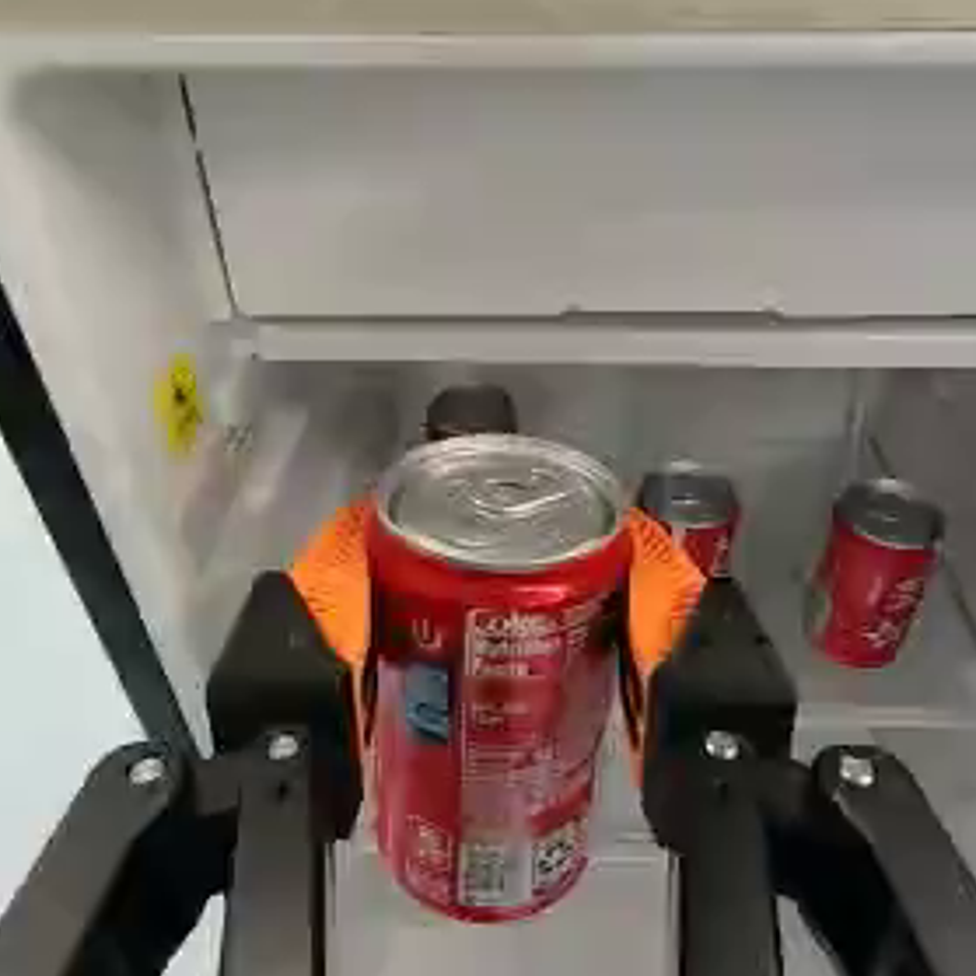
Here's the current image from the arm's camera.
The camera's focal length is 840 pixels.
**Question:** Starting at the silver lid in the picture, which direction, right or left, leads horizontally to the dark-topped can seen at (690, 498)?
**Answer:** left

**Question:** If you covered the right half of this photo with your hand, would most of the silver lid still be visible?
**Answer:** no

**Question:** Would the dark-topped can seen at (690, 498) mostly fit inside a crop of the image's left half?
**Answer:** no

